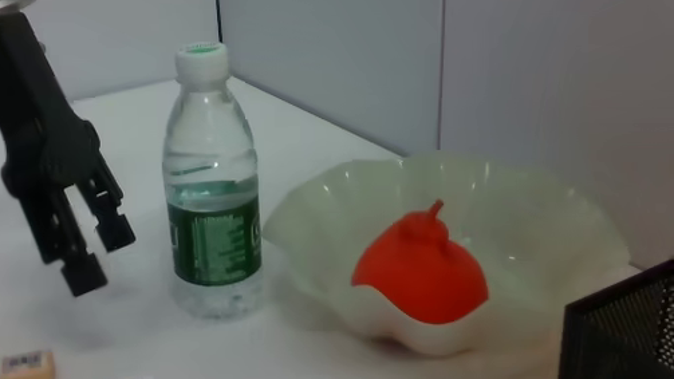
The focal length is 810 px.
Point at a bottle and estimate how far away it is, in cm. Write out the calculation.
Location: (211, 157)
Edges: (204, 43), (218, 318)
Size in the image = √((218 - 204)² + (318 - 43)²) = 275 px
Real size ≈ 17.8 cm
Depth = focal length · real size / size in the image = 810 · 17.8 / 275 = 52.4 cm
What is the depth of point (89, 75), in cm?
97.5
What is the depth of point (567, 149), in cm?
59.2
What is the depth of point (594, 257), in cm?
50.2
